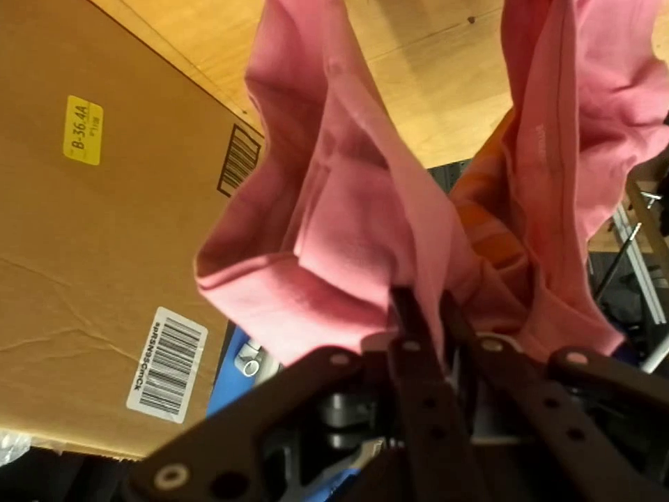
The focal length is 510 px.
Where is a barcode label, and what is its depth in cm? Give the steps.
Pixel: (168, 365)
Edges: (153, 416), (183, 316)
Span in the image = sqrt((183 - 153)^2 + (416 - 316)^2) = 104 px
True span: about 7.6 cm
Distance = focal length * true span / span in the image = 510 * 7.6 / 104 = 37.3 cm
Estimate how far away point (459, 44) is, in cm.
38.3
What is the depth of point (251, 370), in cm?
124.4
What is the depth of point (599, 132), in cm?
21.4
